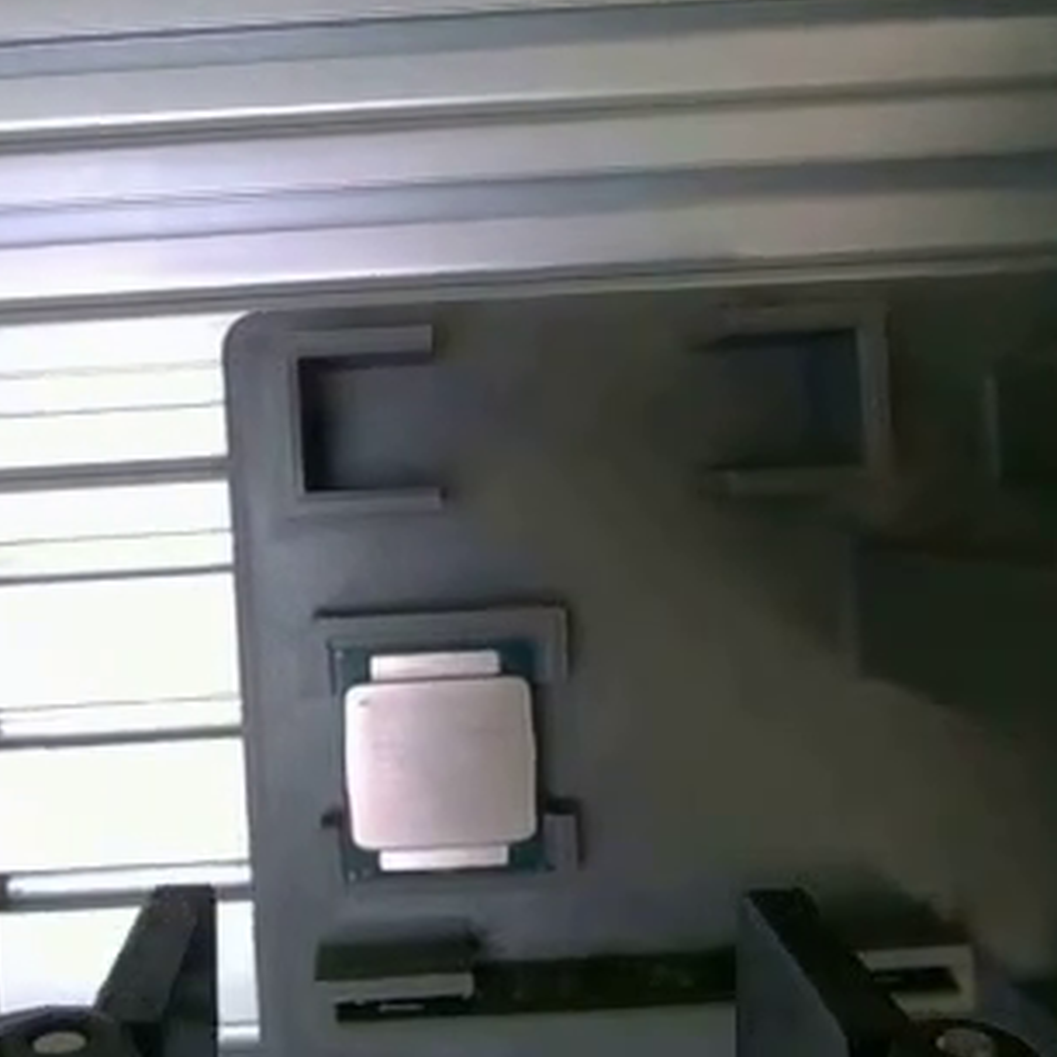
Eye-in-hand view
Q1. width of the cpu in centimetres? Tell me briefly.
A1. 4.3 cm wide.

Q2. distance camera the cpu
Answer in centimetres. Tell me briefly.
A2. Approximately 30.0 cm.

